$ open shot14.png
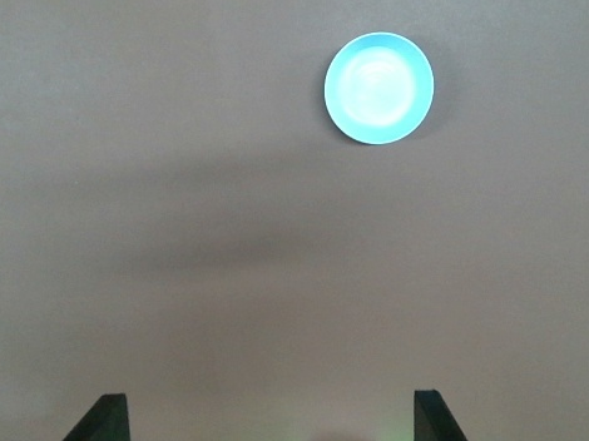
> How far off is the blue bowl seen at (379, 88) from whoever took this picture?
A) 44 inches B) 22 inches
B
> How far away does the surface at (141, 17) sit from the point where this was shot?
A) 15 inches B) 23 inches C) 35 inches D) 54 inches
B
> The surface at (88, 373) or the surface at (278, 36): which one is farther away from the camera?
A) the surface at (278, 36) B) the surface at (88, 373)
B
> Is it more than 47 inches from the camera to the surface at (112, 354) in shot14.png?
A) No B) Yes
A
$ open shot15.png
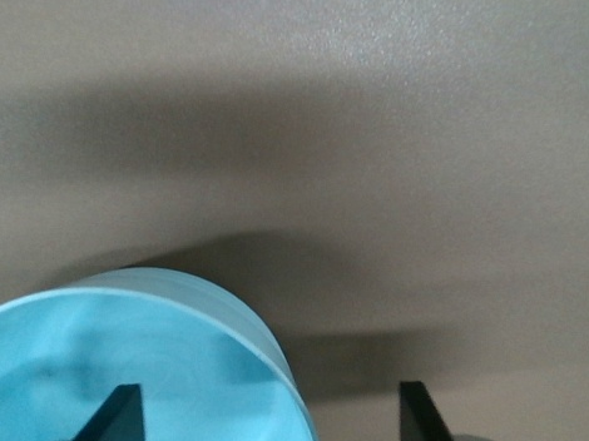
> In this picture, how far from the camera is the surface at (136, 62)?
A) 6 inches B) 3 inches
A
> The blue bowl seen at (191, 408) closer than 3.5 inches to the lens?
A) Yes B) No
B
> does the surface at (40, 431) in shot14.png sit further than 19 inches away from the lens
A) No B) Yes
B
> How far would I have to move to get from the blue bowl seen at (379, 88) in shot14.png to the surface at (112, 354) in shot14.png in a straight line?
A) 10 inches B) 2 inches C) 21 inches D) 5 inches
C
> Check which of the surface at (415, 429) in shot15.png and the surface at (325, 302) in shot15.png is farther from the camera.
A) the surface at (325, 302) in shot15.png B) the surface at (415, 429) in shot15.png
A
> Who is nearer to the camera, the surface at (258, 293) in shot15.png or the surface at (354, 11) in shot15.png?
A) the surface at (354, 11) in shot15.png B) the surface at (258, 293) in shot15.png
A
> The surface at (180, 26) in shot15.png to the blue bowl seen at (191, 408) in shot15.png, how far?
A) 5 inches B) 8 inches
A
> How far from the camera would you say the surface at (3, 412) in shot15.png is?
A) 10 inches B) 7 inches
B
